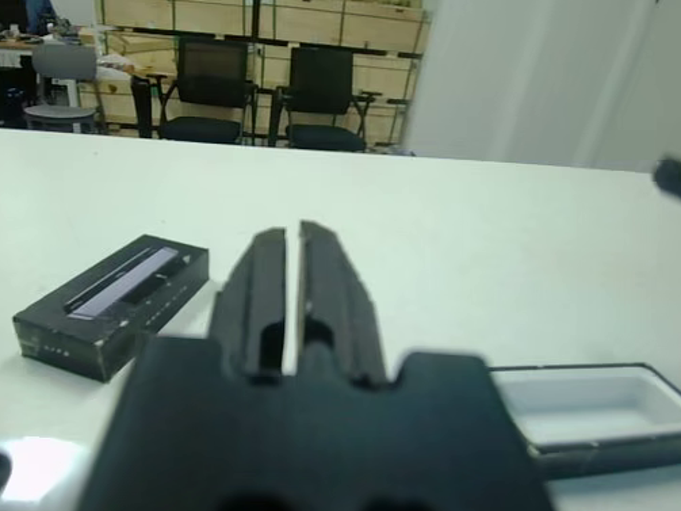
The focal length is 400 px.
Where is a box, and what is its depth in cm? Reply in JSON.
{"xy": [88, 325], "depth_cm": 19.9}
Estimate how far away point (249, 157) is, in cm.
58.8
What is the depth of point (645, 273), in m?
0.359
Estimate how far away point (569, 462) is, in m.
0.166
